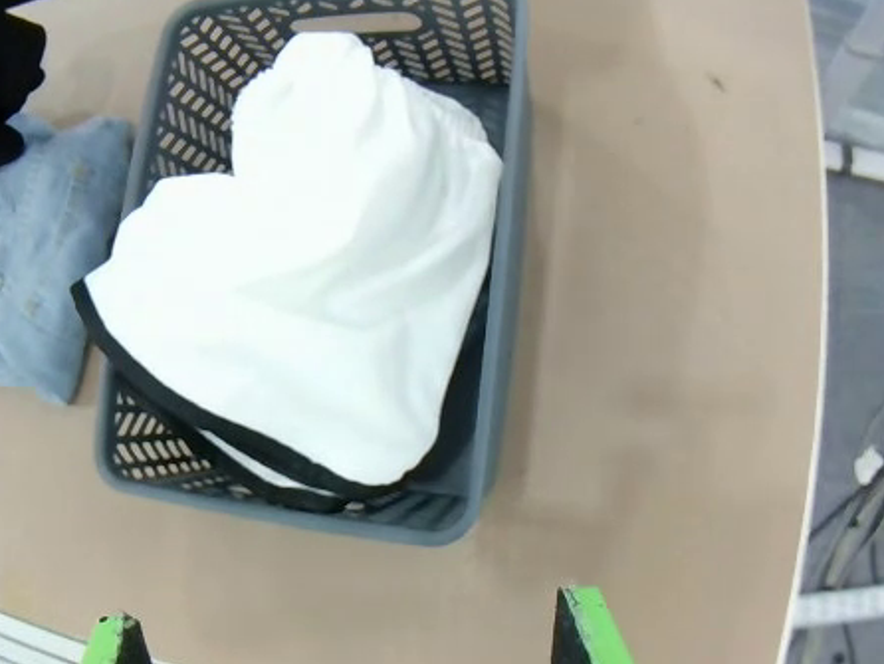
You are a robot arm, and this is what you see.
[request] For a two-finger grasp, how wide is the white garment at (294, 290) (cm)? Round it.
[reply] 16
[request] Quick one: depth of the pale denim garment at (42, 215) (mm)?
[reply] 494
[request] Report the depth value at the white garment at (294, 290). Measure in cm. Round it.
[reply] 33
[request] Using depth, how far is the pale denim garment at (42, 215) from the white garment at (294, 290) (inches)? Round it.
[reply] 11
